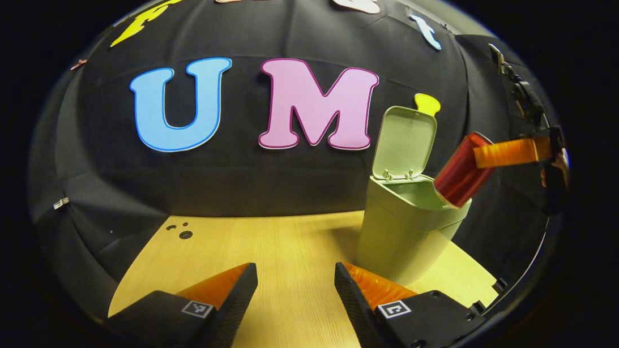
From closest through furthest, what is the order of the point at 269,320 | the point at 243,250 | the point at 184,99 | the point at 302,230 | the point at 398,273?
the point at 269,320
the point at 398,273
the point at 184,99
the point at 243,250
the point at 302,230

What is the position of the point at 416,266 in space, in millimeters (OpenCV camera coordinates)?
(239, 218, 294)

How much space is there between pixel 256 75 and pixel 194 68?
181mm

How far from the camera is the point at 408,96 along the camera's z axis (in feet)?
1.719

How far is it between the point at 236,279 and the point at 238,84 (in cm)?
48.7

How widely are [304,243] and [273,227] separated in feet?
0.449

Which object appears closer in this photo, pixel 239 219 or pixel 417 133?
pixel 417 133

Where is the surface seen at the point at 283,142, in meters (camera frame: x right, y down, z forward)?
(-0.071, -0.101, 0.495)

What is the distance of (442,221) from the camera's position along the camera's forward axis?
245mm

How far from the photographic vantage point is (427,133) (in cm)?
39.9

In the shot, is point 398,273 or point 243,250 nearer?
point 398,273

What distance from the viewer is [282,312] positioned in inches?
10.53

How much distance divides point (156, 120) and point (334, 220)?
71.4 cm

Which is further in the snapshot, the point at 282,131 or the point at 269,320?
the point at 282,131

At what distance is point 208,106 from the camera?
39.8 cm

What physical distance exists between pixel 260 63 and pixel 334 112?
26.4cm

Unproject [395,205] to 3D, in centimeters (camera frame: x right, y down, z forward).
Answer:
(15.8, 6.2, 29.9)

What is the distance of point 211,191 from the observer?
520 mm

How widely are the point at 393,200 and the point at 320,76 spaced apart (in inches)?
16.05

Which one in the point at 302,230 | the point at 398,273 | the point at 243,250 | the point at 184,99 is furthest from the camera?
the point at 302,230

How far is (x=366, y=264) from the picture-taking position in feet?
1.288

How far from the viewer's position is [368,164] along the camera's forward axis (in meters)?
0.606

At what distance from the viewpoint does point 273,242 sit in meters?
0.512
